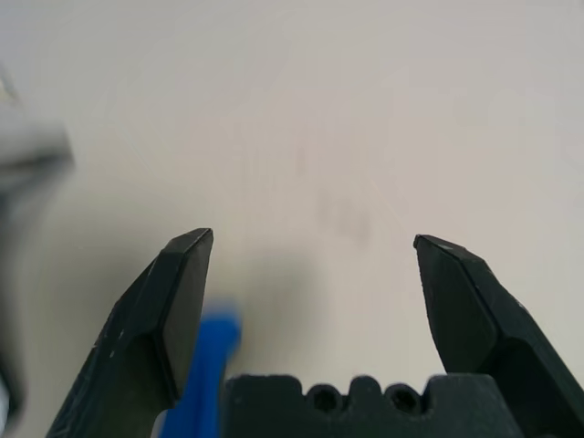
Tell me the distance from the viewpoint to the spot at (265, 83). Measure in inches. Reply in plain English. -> 9.2 inches from the camera.
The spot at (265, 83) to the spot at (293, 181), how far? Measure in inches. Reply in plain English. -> My estimate is 2.9 inches.
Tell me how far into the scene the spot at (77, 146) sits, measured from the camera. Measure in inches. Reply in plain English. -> It's roughly 8.7 inches from the lens.
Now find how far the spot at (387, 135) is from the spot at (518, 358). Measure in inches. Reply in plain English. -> Around 6.2 inches, point to point.
